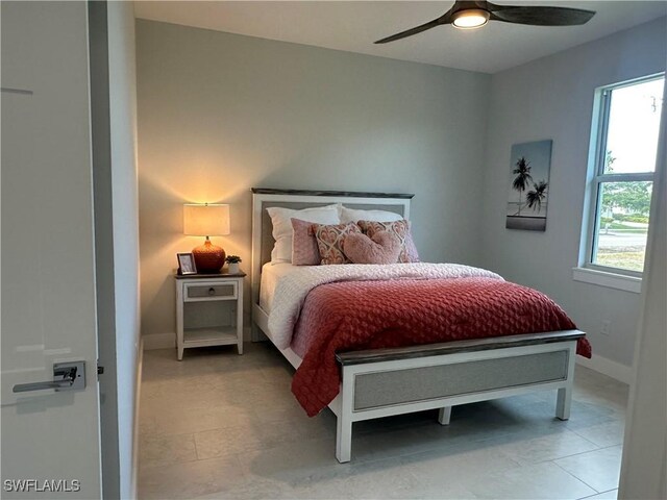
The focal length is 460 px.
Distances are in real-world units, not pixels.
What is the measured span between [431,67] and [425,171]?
1.04 m

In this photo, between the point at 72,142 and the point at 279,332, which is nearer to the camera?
the point at 72,142

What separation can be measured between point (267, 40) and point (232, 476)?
342cm

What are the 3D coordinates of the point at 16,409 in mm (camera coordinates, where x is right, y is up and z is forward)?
(-724, -365, 1045)

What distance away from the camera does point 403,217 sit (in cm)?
462

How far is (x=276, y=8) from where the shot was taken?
330 cm

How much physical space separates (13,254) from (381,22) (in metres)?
3.22

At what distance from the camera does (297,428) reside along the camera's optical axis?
2.63 m

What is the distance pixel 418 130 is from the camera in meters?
4.68

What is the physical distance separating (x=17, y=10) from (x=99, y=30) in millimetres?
207

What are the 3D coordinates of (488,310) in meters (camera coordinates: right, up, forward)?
(0.89, -0.35, 2.65)

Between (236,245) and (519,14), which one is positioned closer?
(519,14)

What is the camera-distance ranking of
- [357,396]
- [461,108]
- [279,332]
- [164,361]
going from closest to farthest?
[357,396] < [279,332] < [164,361] < [461,108]

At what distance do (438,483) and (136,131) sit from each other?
300 cm

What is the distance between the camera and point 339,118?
14.2 feet

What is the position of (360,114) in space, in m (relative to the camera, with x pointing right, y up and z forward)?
(0.26, 1.31, 4.41)

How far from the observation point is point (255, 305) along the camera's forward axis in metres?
4.08

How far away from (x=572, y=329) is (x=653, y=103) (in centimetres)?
190

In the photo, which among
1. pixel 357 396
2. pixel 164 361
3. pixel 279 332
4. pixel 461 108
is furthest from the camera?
pixel 461 108

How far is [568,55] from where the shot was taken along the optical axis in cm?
397

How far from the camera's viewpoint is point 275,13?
3.38 metres

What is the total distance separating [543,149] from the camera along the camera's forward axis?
421cm

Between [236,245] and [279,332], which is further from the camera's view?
[236,245]
